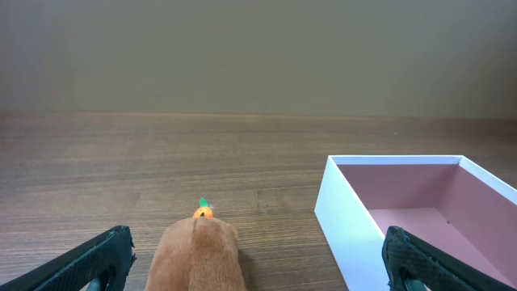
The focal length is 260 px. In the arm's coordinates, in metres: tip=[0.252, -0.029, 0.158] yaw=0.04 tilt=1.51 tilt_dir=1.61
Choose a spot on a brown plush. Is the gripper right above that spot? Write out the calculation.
Brown plush: pixel (195, 265)
Going straight down, the gripper lands: below the picture
Offset right in the picture: about -0.036 m
Offset up in the picture: about 0.050 m
Picture right, in the arm's axes = (cos(yaw), sin(yaw)) = (cos(0.04), sin(0.04)) = (0.999, 0.040)
Picture up, in the arm's axes = (-sin(yaw), cos(yaw)) = (-0.040, 0.999)
Move = offset right * picture right + offset up * picture up = -0.036 * (0.999, 0.040) + 0.050 * (-0.040, 0.999) = (-0.038, 0.049) m
Target = tip + move = (0.252, -0.029) + (-0.038, 0.049) = (0.214, 0.020) m
Length of the move = sqrt((-0.038)^2 + 0.049^2) = 0.062 m
Lined up (within 0.02 m)? 0.062 >= 0.02, so no
